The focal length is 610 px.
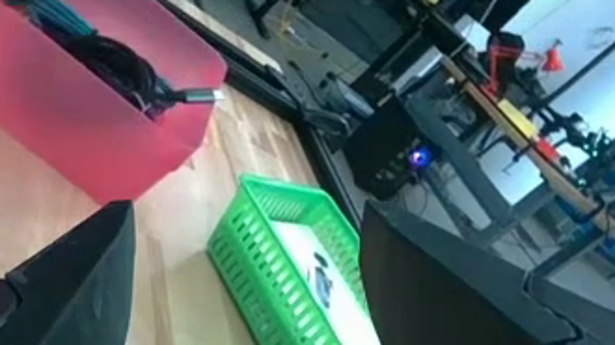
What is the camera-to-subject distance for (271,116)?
0.699 metres

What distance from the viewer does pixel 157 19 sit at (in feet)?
1.569

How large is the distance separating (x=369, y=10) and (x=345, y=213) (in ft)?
12.993

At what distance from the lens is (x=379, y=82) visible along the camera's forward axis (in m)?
3.938

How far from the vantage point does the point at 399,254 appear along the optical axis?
94mm

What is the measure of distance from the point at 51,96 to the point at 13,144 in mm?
40

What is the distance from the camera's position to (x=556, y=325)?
70 millimetres

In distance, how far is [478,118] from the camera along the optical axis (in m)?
3.681

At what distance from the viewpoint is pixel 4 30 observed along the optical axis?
0.301 m

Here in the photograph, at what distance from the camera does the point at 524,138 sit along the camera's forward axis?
10.842 feet

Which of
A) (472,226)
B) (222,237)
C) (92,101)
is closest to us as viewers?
(92,101)

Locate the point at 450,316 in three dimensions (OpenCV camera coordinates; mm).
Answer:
(17, 18, 82)

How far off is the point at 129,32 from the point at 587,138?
3.609 metres

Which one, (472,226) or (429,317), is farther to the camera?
(472,226)

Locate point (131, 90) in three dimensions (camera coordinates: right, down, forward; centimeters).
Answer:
(-11.4, -5.3, 38.0)

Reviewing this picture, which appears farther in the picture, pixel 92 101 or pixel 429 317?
pixel 92 101

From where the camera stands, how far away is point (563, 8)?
473.0 centimetres

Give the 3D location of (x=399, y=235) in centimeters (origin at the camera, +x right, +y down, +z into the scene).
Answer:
(1.3, 0.9, 9.4)

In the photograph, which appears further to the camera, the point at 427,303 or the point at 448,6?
the point at 448,6

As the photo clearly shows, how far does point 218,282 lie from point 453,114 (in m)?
3.464

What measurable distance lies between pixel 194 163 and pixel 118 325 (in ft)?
1.316

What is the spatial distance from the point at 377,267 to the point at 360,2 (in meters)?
4.452

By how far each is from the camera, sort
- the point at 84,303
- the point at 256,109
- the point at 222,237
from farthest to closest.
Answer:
the point at 256,109, the point at 222,237, the point at 84,303
